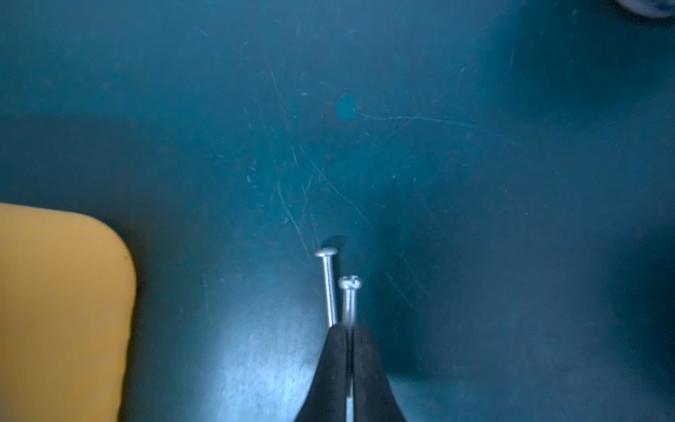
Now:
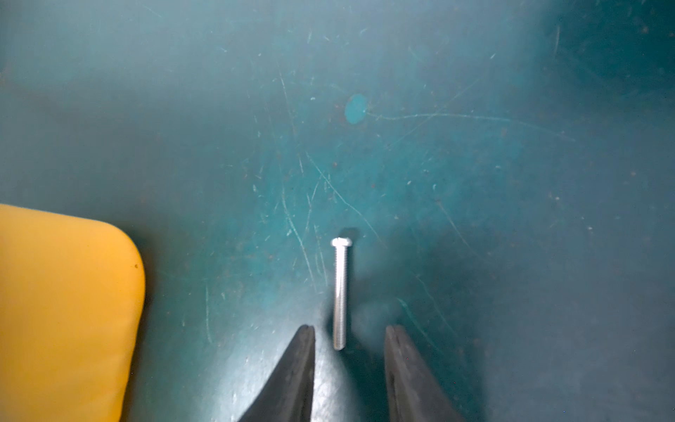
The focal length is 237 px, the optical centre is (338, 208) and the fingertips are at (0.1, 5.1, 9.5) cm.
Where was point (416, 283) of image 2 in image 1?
[400, 260]
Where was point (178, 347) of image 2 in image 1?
[178, 331]
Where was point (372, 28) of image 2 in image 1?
[359, 30]
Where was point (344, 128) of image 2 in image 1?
[335, 124]
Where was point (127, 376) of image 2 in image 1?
[125, 363]
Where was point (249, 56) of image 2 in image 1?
[235, 45]
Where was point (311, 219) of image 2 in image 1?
[307, 208]
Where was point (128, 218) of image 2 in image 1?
[110, 209]
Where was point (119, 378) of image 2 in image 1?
[117, 366]
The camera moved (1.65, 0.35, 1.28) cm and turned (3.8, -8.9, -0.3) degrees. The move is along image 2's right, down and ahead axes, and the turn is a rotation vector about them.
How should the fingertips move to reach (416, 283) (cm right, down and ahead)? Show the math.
Same point in image 1: (400, 260)
Lens distortion: small
Without the rotation = (400, 260) rotated by (-3.8, 8.9, 0.3) degrees = (443, 281)
Parallax in x = 443 - 416 = 27 px
Pixels from centre = 443 - 338 = 105 px
Depth = (focal length * move right - pixels from centre * move ahead) / parallax = (237 * 1.65 - 105 * 1.28) / 27 = (391.05 - 134.4) / 27 = 256.65 / 27 = 9.5 cm
Right of the camera ≈ 3.1 cm
Down from the camera ≈ 2.8 cm
From the fingertips = (right, down, depth) - fingertips = (3.1, 2.8, 9.5) - (0.1, 5.1, 9.5) = (3.0, -2.3, 0.0) cm
Between the fingers? no
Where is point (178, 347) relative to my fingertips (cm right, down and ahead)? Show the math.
Same point in image 1: (178, 331)
Lens distortion: small
Without the rotation = (178, 331) rotated by (-3.8, 8.9, 0.3) degrees = (222, 339)
Parallax in x = 222 - 178 = 44 px
Pixels from centre = 222 - 338 = -116 px
Depth = (focal length * move right - pixels from centre * move ahead) / parallax = (237 * 1.65 - (-116) * 1.28) / 44 = (391.05 - (-148.48)) / 44 = 539.53 / 44 = 12.3 cm
Right of the camera ≈ -8.4 cm
Down from the camera ≈ 6.8 cm
From the fingertips = (right, down, depth) - fingertips = (-8.4, 6.8, 12.3) - (0.1, 5.1, 9.5) = (-8.5, 1.7, 2.8) cm
Between the fingers? no
